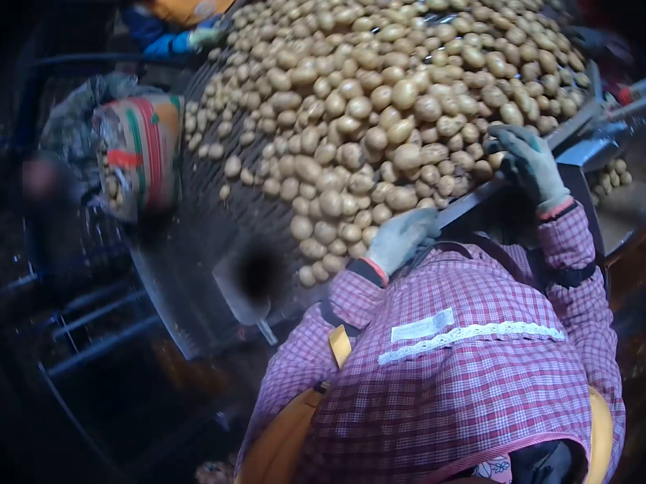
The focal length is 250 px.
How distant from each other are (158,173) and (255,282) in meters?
0.479

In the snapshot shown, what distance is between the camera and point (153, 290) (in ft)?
3.751

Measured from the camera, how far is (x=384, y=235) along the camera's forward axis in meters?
0.382

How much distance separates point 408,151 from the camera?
0.433 m

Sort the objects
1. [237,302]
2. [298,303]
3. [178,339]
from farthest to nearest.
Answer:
[178,339] > [237,302] > [298,303]

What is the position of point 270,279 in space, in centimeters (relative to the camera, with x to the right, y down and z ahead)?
(-15.4, 10.9, 71.2)

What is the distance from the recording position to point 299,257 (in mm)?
679

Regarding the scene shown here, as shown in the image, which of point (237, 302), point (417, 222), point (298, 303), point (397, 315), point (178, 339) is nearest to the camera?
point (397, 315)

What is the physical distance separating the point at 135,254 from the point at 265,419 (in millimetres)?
1399

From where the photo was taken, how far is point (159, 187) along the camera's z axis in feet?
2.211

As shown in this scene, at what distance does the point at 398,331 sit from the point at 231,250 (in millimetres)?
662

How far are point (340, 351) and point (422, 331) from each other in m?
0.125

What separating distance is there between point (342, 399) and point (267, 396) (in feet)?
0.403

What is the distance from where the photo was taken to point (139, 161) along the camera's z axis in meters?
0.552

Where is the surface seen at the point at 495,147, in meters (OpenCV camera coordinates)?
(0.273, -0.151, 0.302)

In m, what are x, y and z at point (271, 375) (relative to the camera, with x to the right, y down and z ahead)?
(-0.073, 0.191, 0.313)

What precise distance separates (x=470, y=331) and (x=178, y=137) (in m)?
0.934

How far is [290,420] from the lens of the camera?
19.5cm

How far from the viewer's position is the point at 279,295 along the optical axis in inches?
27.84

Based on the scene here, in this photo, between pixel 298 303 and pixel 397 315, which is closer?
pixel 397 315

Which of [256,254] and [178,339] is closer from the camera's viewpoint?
[256,254]

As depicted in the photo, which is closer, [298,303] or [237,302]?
[298,303]

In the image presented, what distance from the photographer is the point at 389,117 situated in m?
0.431
